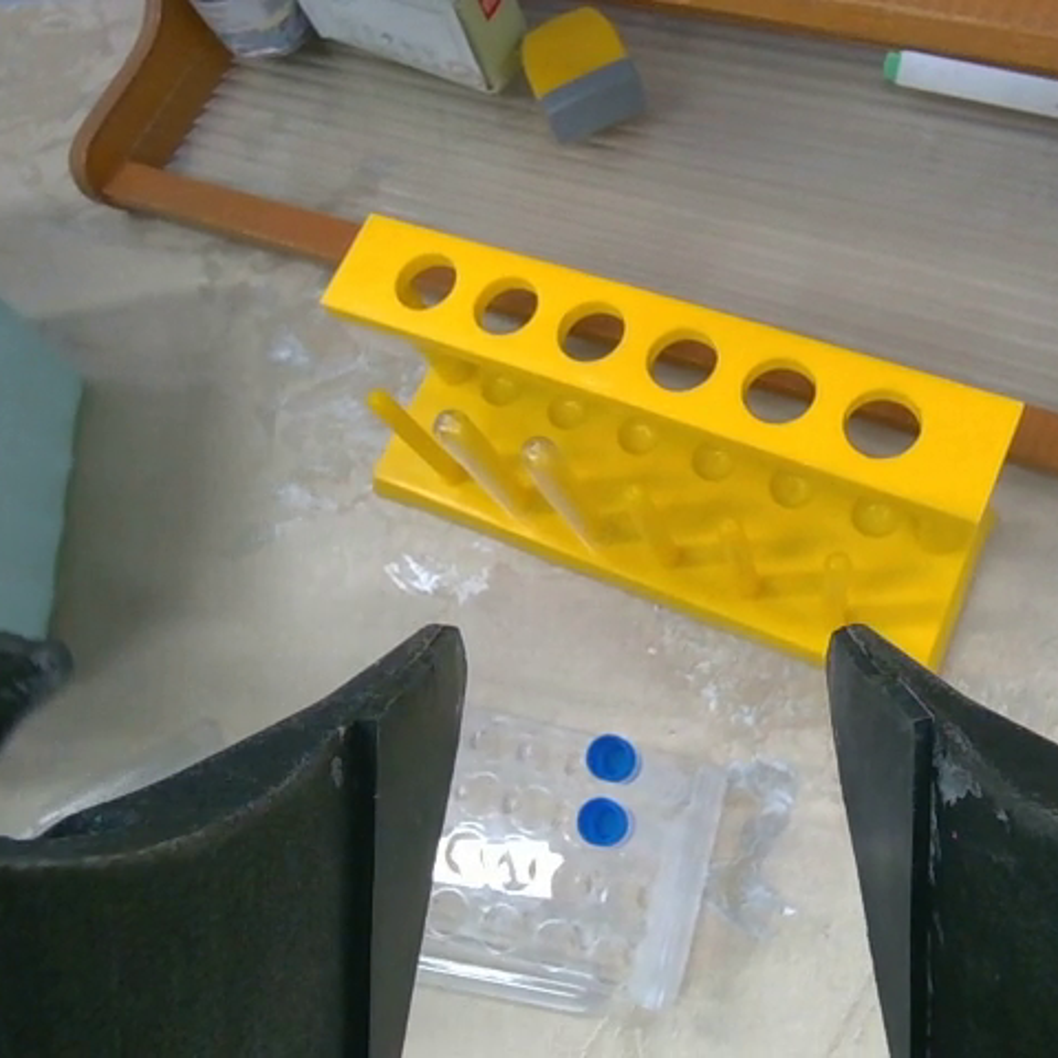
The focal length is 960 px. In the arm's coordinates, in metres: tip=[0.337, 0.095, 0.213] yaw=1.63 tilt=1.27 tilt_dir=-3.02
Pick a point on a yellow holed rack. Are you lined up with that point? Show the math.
Yellow holed rack: pixel (834, 534)
Spot straight below the gripper: (770, 791)
Gap right in the image ≈ 0.029 m
Gap up in the image ≈ 0.087 m
Image right, in the arm's axes = (cos(yaw), sin(yaw)) = (cos(1.63), sin(1.63)) = (-0.059, 0.998)
Image up, in the arm's axes = (-sin(yaw), cos(yaw)) = (-0.998, -0.059)
Move = gap right · image right + gap up · image up = 0.029 · (-0.059, 0.998) + 0.087 · (-0.998, -0.059) = (-0.089, 0.024) m
Target = tip + move = (0.337, 0.095) + (-0.089, 0.024) = (0.248, 0.119) m
Length of the move = √((-0.089)² + 0.024²) = 0.092 m
Lined up (within 0.02 m)? 0.092 ≥ 0.02, so no
